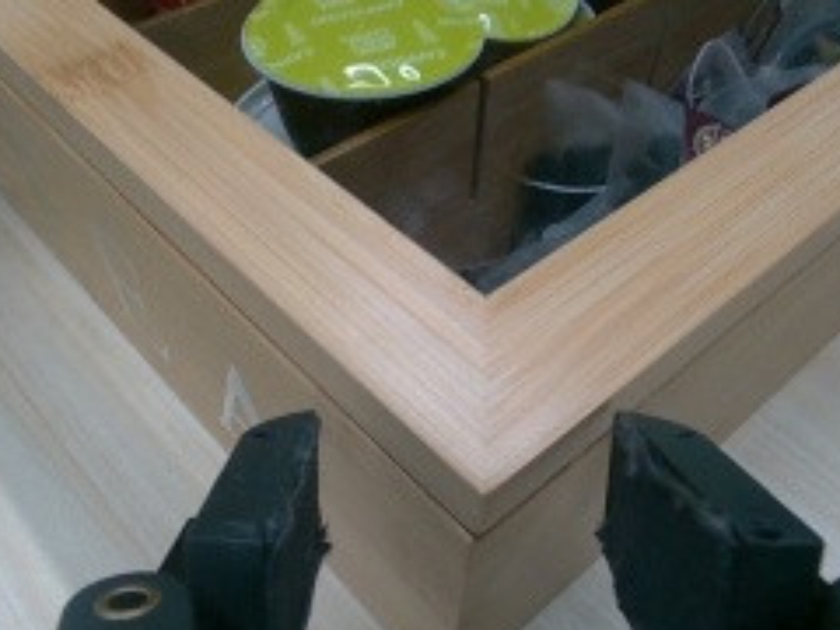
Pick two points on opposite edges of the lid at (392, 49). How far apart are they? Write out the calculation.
True size ≈ 5.0 cm
Edge pixels: (246, 49), (481, 49)
Apparent size = 481 − 246 = 235 px
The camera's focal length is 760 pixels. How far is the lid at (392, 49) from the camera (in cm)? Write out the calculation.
Depth = focal length × true size ÷ apparent size = 760 × 5.0 ÷ 235 = 16.2 cm
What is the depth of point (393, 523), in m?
0.127
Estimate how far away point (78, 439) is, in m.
0.202
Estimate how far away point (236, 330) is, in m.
0.131
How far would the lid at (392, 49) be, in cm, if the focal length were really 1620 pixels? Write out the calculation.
Depth = focal length × true size ÷ apparent size = 1620 × 5.0 ÷ 235 = 34.5 cm
